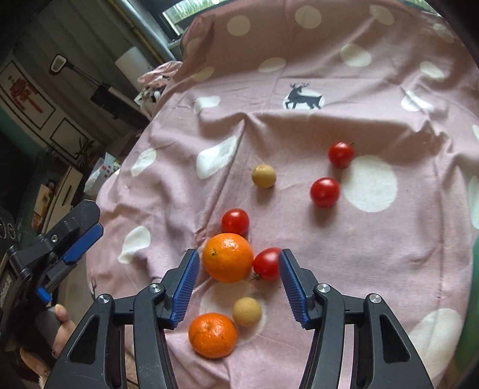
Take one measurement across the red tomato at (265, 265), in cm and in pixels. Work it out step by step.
Real size ≈ 2.7 cm
Edge pixels: (264, 280), (267, 248)
Apparent size = √((267 − 264)² + (280 − 248)²) = 32 px
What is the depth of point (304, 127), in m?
0.195
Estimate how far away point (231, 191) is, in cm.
20.3
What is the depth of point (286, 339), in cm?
12.6
